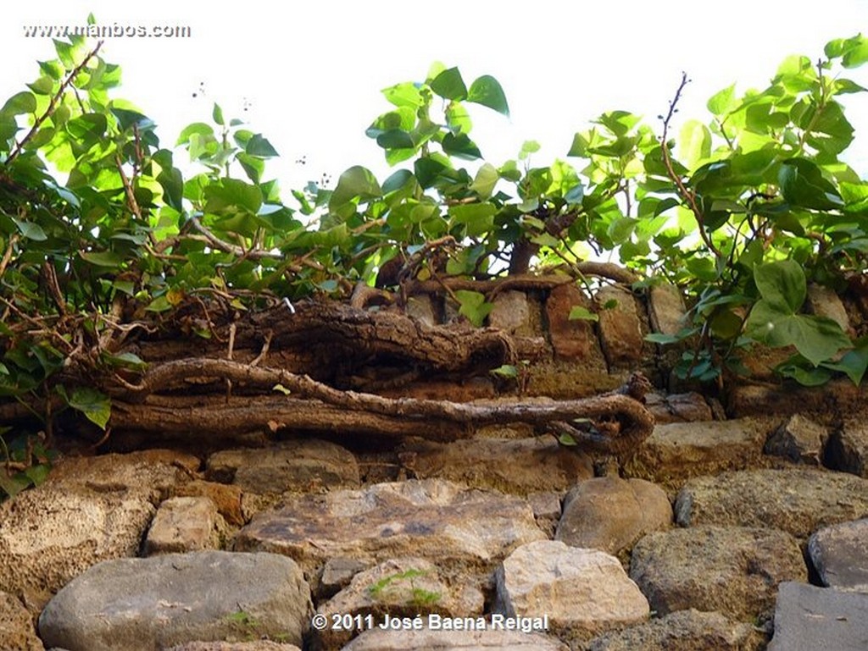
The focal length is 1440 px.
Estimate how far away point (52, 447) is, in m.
1.557
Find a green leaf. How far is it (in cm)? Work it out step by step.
Pixel: (355, 187)
Endpoints: (328, 203), (375, 177)
Apparent size = sqrt((375 - 328)**2 + (203 - 177)**2) = 54 px
Actual size ~ 6.4 cm
Depth = focal length * actual size / apparent size = 1440 * 6.4 / 54 = 170.7 cm
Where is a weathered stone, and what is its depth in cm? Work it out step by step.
Pixel: (394, 526)
Endpoints: (238, 534), (535, 523)
Apparent size = sqrt((535 - 238)**2 + (534 - 523)**2) = 297 px
Actual size ~ 30.5 cm
Depth = focal length * actual size / apparent size = 1440 * 30.5 / 297 = 147.9 cm
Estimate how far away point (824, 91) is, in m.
1.721
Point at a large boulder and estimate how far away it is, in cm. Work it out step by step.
Pixel: (715, 570)
Endpoints: (630, 571), (805, 568)
Apparent size = sqrt((805 - 630)**2 + (571 - 568)**2) = 175 px
Actual size ~ 17.0 cm
Depth = focal length * actual size / apparent size = 1440 * 17.0 / 175 = 139.9 cm
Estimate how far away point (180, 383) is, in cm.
158.9
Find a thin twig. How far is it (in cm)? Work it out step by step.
Pixel: (676, 178)
Endpoints: (681, 74), (714, 256)
Apparent size = sqrt((714 - 681)**2 + (256 - 74)**2) = 185 px
Actual size ~ 21.4 cm
Depth = focal length * actual size / apparent size = 1440 * 21.4 / 185 = 166.6 cm
